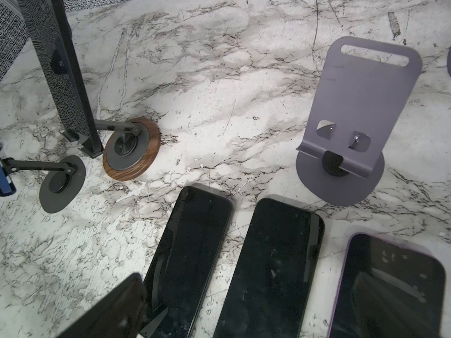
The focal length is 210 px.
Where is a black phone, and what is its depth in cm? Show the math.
Position in the image: (264, 306)
Endpoints: (232, 277), (307, 298)
Size in the image = sqrt((307 - 232)**2 + (298 - 277)**2) = 78 px
Real size ~ 7.2 cm
Distance = focal length * real size / size in the image = 210 * 7.2 / 78 = 19.4 cm
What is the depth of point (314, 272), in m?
0.194
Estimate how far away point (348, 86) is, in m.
0.157
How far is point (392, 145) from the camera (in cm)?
22.4
